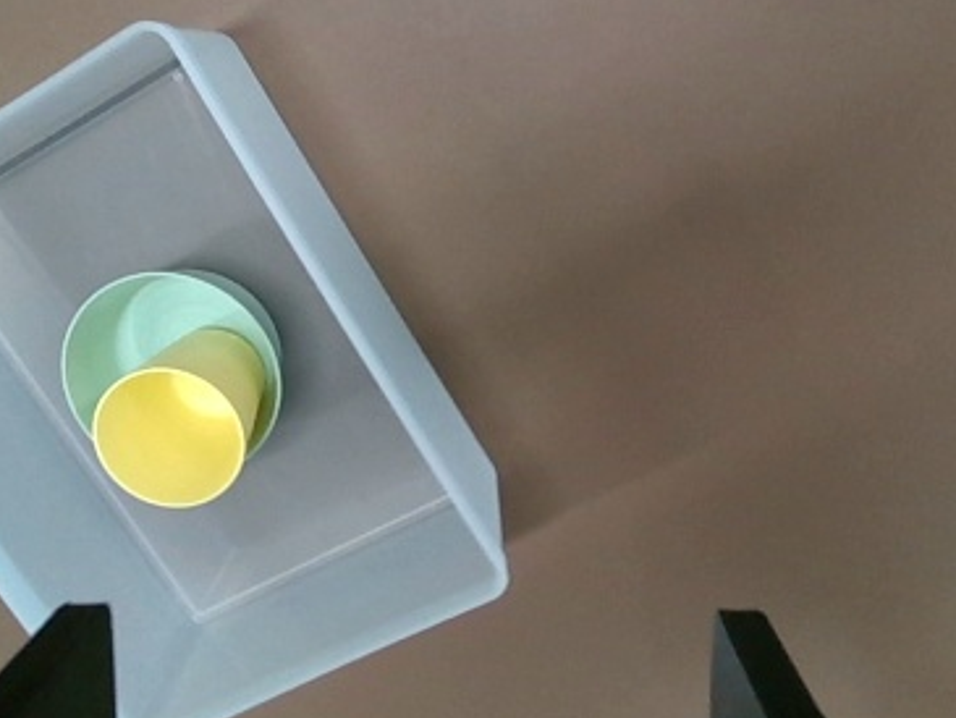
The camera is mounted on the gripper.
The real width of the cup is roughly 95 mm.
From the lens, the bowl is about 587 mm away.
